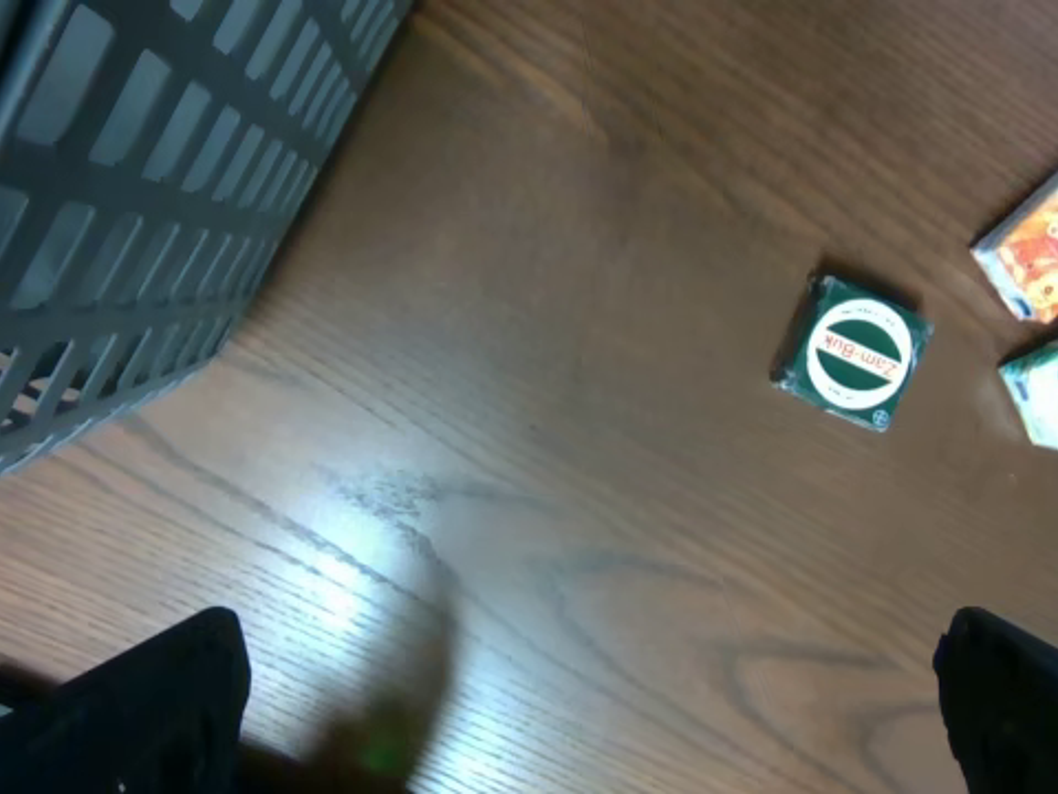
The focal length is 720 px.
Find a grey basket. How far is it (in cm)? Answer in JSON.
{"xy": [157, 111], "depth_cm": 16.9}
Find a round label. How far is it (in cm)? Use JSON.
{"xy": [858, 345], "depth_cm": 36.2}
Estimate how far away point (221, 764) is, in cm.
9.0
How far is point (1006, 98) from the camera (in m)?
0.379
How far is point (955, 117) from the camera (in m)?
0.378
